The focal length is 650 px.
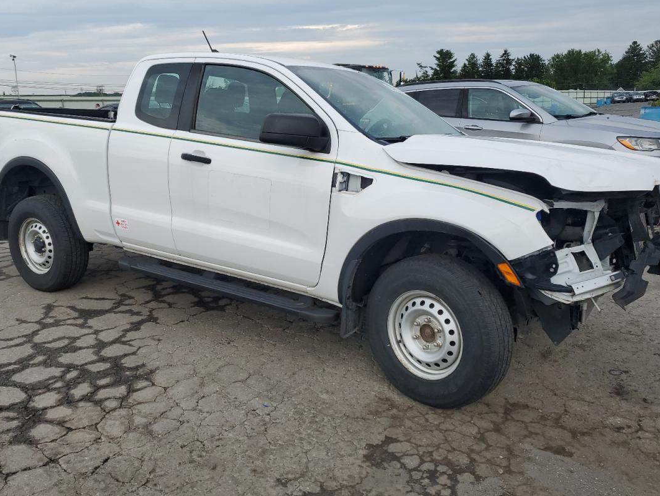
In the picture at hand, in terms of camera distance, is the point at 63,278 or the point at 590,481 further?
the point at 63,278

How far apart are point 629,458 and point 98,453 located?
259 centimetres

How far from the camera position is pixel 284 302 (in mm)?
4122

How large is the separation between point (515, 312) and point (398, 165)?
3.51ft

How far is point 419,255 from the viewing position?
3.67 metres

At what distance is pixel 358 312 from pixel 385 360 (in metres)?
0.36

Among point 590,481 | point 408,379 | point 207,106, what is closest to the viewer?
point 590,481

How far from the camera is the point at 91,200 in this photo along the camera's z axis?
493cm

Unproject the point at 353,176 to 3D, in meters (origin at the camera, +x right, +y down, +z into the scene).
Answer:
(0.13, -0.41, 3.72)

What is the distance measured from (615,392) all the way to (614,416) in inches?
12.3

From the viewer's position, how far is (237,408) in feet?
11.9

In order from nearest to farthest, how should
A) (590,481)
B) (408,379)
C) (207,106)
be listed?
(590,481) < (408,379) < (207,106)

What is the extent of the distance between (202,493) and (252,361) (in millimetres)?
1422

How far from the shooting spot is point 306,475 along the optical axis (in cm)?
302

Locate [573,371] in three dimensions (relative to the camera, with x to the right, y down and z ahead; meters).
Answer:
(1.55, 0.79, 4.17)

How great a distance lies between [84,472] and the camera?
2.99m

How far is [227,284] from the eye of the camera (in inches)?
176

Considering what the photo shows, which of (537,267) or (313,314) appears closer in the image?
(537,267)

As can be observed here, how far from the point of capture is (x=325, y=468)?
3072 millimetres

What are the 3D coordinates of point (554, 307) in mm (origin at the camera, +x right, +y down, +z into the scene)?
(1197, 317, 3484)

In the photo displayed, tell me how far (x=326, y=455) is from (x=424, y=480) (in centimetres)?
49

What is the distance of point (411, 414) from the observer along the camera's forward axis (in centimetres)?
360

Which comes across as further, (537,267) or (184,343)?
(184,343)
